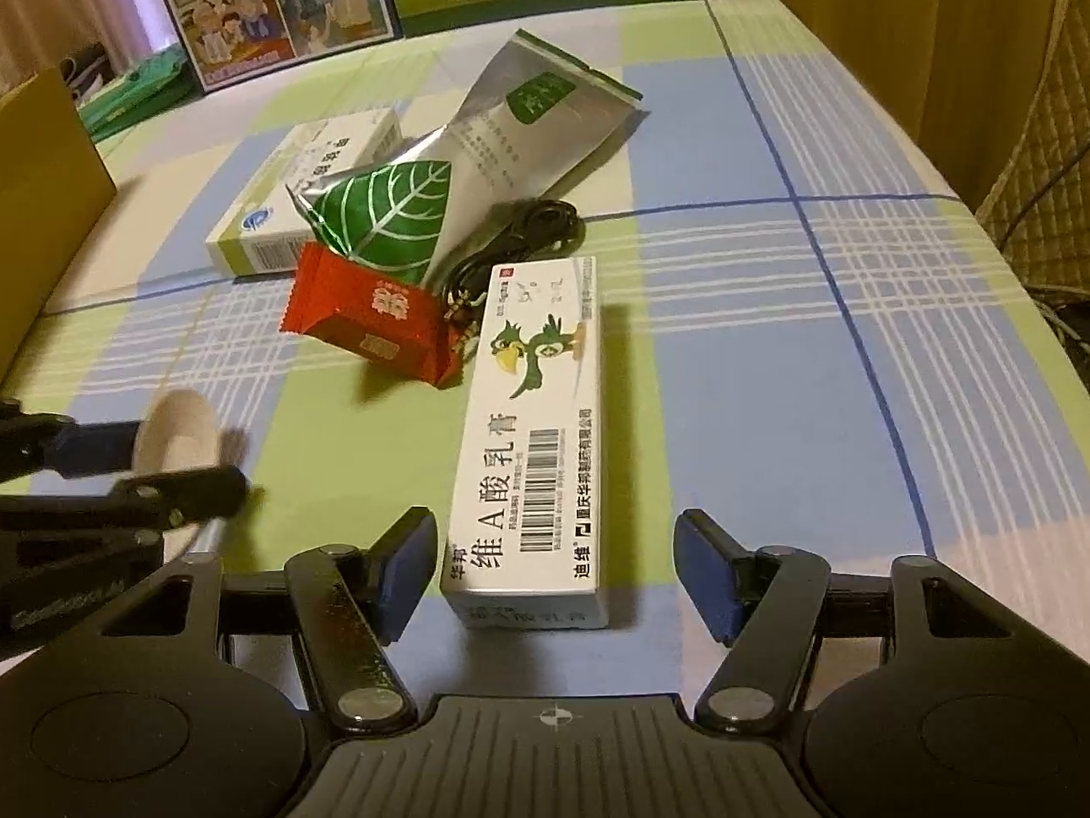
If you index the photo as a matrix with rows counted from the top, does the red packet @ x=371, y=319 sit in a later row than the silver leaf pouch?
yes
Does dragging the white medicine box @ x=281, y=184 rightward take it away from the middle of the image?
no
